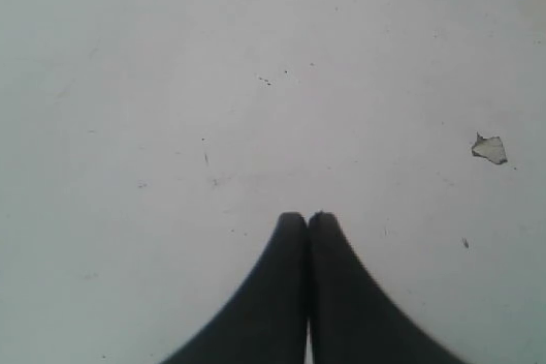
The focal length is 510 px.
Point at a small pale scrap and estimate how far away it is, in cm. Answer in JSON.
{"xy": [488, 148], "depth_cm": 29.7}
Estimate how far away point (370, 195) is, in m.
0.262
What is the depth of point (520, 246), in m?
0.254
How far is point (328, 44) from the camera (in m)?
0.340
